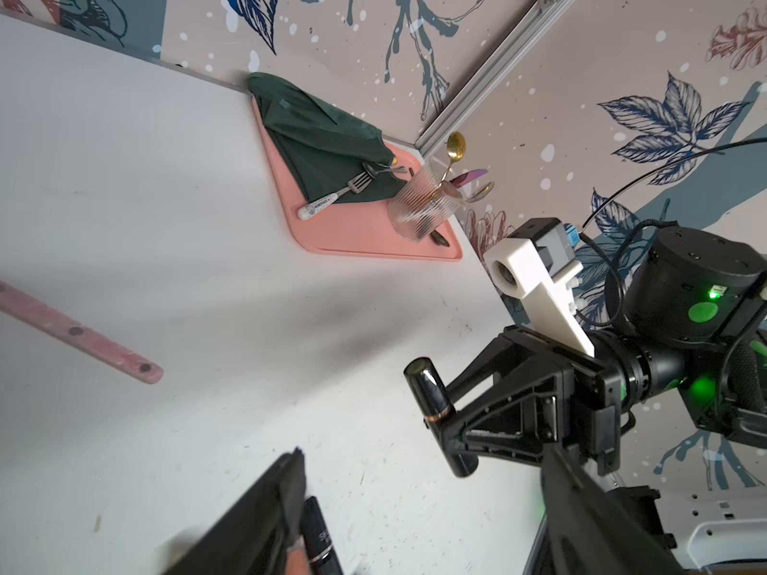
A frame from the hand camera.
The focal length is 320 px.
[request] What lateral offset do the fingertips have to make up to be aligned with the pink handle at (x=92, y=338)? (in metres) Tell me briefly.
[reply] Just about 0.228 metres to the left.
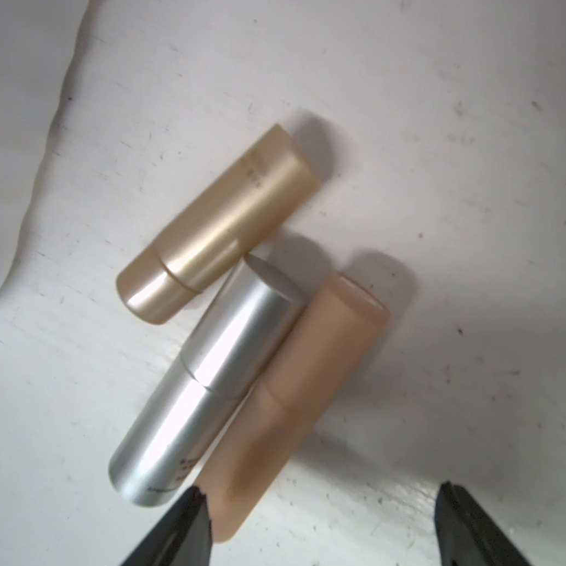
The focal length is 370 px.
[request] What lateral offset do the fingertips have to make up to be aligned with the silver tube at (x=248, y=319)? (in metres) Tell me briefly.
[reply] Just about 0.020 metres to the left.
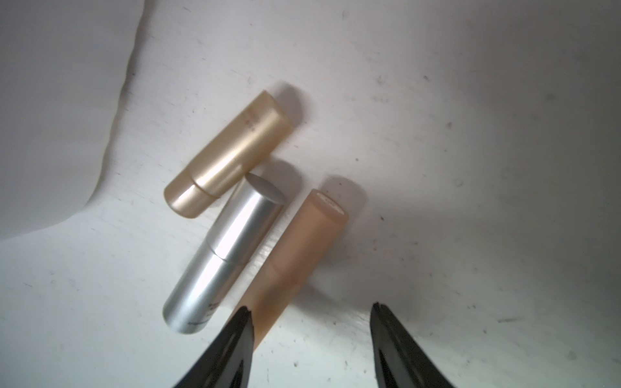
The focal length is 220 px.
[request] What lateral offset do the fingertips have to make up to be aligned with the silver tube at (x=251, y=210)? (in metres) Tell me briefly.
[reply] Just about 0.026 metres to the left.
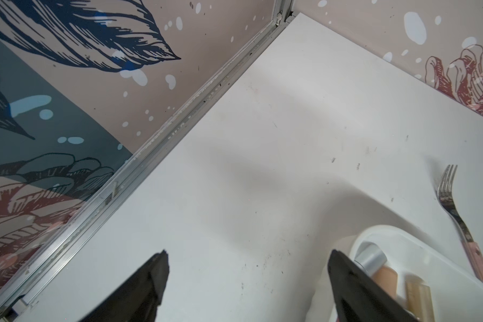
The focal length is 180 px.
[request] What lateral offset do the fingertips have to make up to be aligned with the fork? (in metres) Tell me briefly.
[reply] Just about 0.294 metres to the right.
